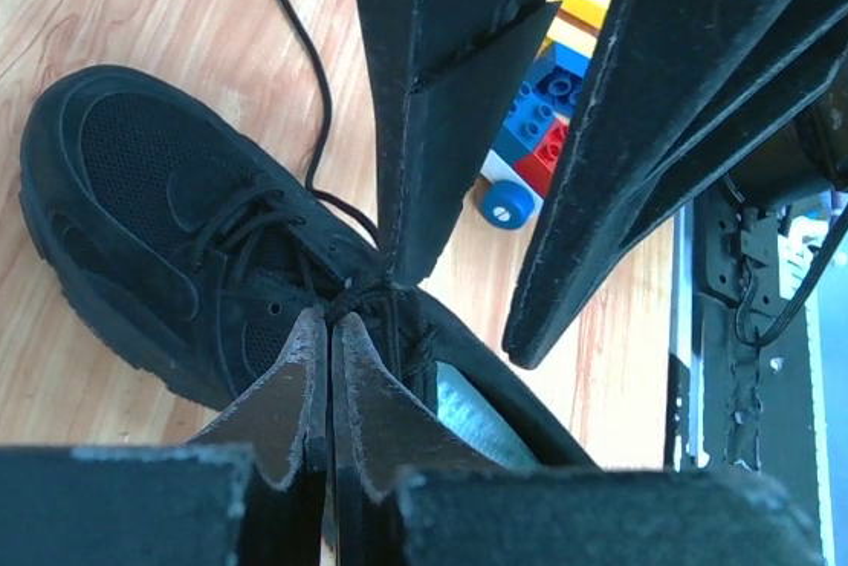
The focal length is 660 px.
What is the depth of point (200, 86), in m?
0.325
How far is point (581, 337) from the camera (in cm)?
37.4
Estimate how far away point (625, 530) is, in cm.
3.3
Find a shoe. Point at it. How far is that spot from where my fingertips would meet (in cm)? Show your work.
Where the fingertips would meet: at (331, 324), depth ≈ 14.9 cm
Shoe: at (193, 247), depth ≈ 22.2 cm
Ahead = object depth − fingertip depth = 22.2 − 14.9 = 7.3 cm
Right of the fingertips ≈ -4.7 cm
Down from the fingertips ≈ -1.7 cm
Total distance = √(ahead² + right² + down²) = √(7.3² + (-4.7)² + (-1.7)²) = 8.8 cm
